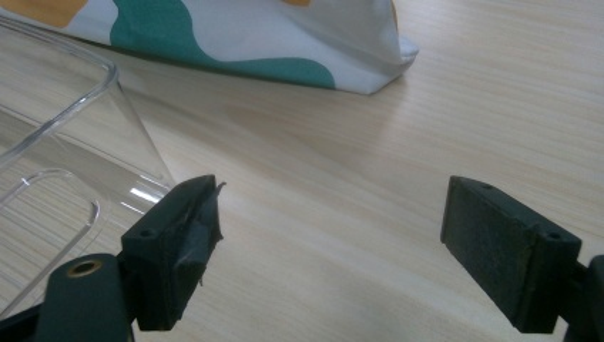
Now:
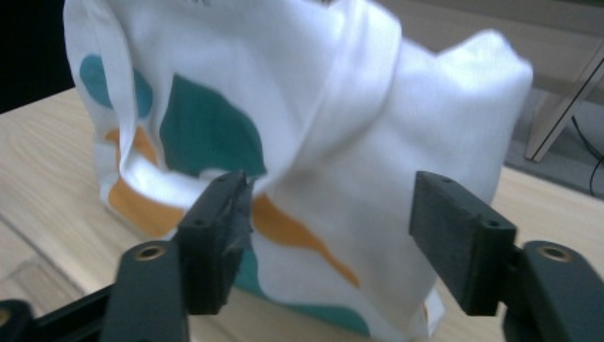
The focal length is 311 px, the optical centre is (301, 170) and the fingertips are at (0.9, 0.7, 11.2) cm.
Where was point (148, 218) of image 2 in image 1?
[49, 5]
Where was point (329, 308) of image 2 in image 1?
[284, 60]
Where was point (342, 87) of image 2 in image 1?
out of view
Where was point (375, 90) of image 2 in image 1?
out of view
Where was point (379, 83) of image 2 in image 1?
out of view
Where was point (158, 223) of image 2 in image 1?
[64, 4]
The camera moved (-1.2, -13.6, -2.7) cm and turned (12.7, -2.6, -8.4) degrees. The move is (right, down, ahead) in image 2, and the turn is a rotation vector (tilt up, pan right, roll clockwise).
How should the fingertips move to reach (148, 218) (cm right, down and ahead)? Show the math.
Same point in image 1: (49, 5)
Lens distortion: small
Corrected for the turn = (49, 5) rotated by (-12.7, 2.6, 8.4) degrees = (112, 60)
Disparity in y = 60 − 218 = -158 px
Pixels from centre = 60 − 170 = -110 px
Depth = (focal length × move down − pixels from centre × move ahead) / disparity = (311 × (-13.6) − (-110) × (-2.7)) / (-158) = (-4229.6 − 297) / (-158) = -4526.6 / (-158) = 28.6 cm
Right of the camera = (x − centre x) × depth / focal length = (148 − 301) × 28.6 / 311 = -14.1 cm
Down from the camera = (y − centre y) × depth / focal length = (218 − 170) × 28.6 / 311 = 4.4 cm
From the fingertips = (right, down, depth) − fingertips = (-14.1, 4.4, 28.6) − (0.9, 0.7, 11.2) = (-15.0, 3.7, 17.4) cm
Between the fingers? no
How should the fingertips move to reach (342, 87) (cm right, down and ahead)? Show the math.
Same point in image 1: out of view, so can't triangulate
Depth by eye ≈ 11.9 cm
Right of the camera = (x − centre x) × depth / focal length = (342 − 301) × 11.9 / 311 = 1.6 cm
Down from the camera = (y − centre y) × depth / focal length = (87 − 170) × 11.9 / 311 = -3.2 cm
From the fingertips = (right, down, depth) − fingertips = (1.6, -3.2, 11.9) − (0.9, 0.7, 11.2) = (0.7, -3.9, 0.7) cm
Between the fingers? no
